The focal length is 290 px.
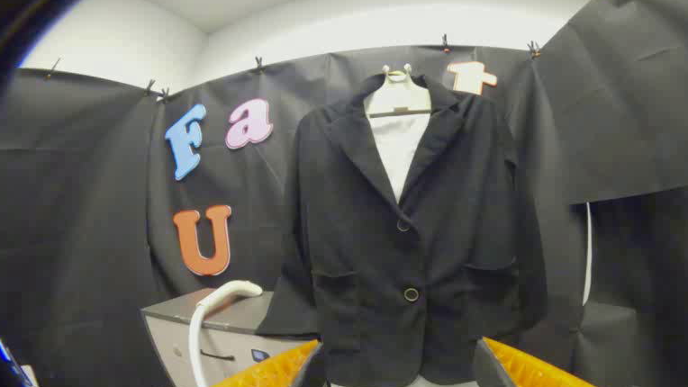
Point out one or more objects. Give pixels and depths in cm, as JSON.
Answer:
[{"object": "black blazer", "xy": [410, 245], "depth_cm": 43.0}, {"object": "white steamer hose", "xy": [194, 346], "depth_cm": 46.8}]

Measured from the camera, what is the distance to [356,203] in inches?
18.31

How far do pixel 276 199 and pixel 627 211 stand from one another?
1.134 metres

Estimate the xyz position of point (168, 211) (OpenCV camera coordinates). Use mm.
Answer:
(-765, 52, 1079)

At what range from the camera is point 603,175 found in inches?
22.64

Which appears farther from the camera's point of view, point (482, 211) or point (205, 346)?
point (205, 346)

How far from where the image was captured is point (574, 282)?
713mm

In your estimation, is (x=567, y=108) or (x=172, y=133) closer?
(x=567, y=108)

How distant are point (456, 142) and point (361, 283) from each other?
31.1cm

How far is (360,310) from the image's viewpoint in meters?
0.416

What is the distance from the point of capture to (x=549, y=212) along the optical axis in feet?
2.743

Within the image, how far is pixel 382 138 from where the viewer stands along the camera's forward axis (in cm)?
50.8

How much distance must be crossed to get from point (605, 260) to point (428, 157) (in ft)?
2.595

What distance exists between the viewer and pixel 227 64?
1216mm

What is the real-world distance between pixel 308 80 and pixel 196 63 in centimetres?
81.4

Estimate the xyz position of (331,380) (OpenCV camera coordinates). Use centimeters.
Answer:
(-3.9, 34.9, 38.7)

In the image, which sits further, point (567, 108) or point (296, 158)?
point (567, 108)

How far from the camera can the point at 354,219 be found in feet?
1.510
